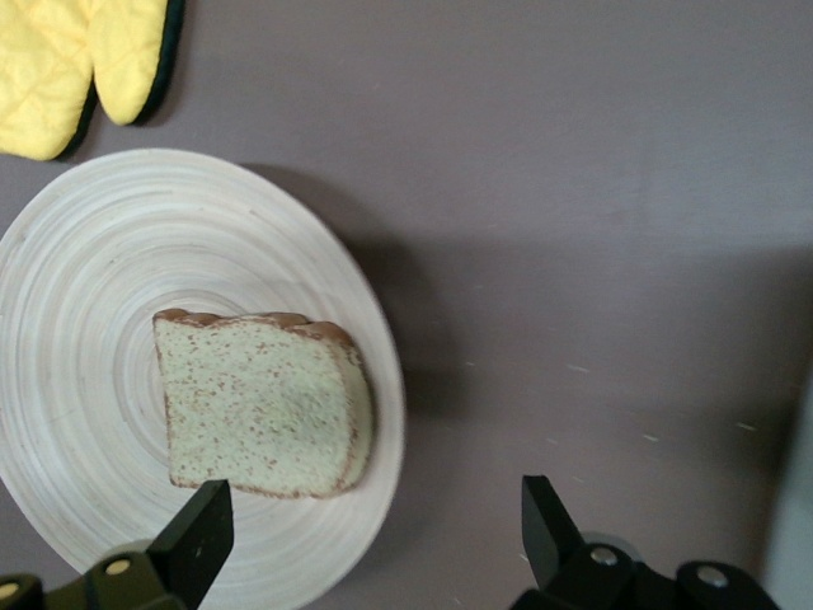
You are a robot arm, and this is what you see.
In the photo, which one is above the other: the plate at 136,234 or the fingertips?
the plate at 136,234
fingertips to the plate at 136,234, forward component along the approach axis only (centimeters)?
15.8 cm
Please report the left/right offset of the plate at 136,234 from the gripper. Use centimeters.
left: 16.0 cm
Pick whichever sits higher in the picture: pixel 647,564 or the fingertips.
the fingertips
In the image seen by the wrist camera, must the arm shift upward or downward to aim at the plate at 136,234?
up
